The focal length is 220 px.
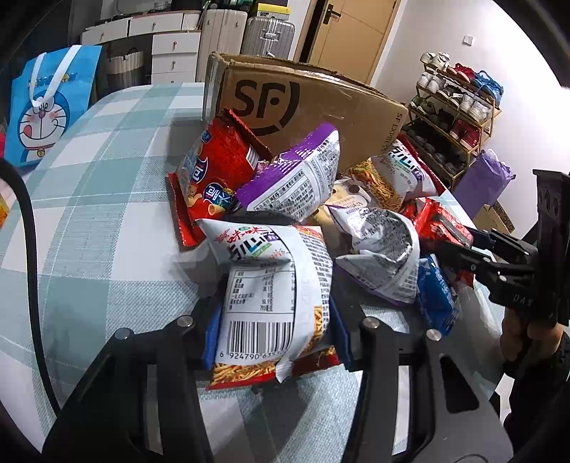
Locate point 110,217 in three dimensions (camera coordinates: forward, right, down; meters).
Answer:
(0.189, -0.184, -0.006)

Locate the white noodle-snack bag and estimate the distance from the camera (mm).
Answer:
(271,285), 94 mm

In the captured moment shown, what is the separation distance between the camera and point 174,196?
0.758 feet

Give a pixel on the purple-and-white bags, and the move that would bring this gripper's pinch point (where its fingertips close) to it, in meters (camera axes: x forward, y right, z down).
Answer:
(303, 175), offset (0.018, 0.018, -0.068)

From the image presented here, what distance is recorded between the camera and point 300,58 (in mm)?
2265

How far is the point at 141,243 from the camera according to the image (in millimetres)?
182

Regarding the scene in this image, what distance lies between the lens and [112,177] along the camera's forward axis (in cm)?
22.6

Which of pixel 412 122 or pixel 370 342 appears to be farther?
pixel 412 122

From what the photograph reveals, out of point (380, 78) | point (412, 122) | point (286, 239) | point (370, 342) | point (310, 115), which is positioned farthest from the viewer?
point (380, 78)

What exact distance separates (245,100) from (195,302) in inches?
7.43

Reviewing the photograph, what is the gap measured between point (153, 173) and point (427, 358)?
31.2 cm

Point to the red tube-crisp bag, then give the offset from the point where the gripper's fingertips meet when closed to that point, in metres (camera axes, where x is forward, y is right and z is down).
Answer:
(210,171), offset (0.050, -0.058, -0.080)

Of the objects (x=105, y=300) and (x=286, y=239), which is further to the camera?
(x=105, y=300)

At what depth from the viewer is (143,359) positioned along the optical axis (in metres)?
0.058

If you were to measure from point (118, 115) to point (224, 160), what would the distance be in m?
0.390

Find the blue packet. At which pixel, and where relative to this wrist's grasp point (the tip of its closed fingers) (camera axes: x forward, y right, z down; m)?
(438, 296), offset (0.040, 0.165, 0.040)

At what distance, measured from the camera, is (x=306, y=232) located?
12.1 centimetres

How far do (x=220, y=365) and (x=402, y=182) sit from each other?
0.929 feet

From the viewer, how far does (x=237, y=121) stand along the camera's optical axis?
17.1cm

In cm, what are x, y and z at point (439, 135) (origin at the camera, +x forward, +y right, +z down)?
(165.0, 164.9, -89.8)

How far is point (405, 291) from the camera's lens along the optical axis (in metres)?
0.170
